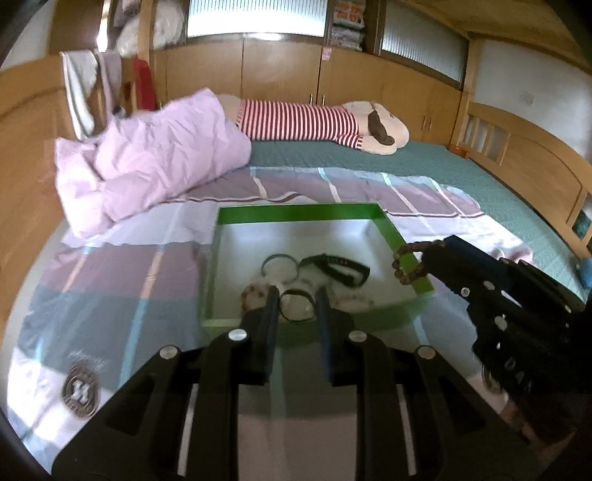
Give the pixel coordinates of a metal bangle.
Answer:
[279,265]

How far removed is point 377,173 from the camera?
0.65 meters

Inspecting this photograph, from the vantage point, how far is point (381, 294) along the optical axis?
31.9cm

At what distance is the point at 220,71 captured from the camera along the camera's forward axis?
82.8 centimetres

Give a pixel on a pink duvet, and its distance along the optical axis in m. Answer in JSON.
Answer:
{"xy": [148, 167], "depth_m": 0.417}

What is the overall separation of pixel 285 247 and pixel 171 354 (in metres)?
0.32

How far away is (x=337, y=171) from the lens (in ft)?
2.08

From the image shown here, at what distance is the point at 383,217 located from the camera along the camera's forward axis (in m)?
0.37

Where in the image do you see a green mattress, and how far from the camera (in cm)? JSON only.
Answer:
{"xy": [407, 163], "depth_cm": 82.8}

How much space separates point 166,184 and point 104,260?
0.22m

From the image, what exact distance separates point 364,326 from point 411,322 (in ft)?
0.32

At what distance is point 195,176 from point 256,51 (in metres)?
0.79

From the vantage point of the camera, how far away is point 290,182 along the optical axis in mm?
575

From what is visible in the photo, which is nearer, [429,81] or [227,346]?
[227,346]

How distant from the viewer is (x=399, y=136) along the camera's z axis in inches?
35.10

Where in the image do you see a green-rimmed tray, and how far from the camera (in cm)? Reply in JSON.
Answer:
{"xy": [392, 229], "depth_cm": 34.1}

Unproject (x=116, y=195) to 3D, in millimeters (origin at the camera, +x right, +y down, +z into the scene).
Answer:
(-373, -83, 359)

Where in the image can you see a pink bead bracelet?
(252, 292)

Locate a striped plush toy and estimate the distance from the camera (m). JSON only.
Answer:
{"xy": [315, 122], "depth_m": 0.867}

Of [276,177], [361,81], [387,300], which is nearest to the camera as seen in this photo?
[387,300]

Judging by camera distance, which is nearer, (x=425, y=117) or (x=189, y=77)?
(x=189, y=77)

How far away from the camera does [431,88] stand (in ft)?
3.36

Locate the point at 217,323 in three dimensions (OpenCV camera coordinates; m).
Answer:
(-0.077, 0.086, 0.199)
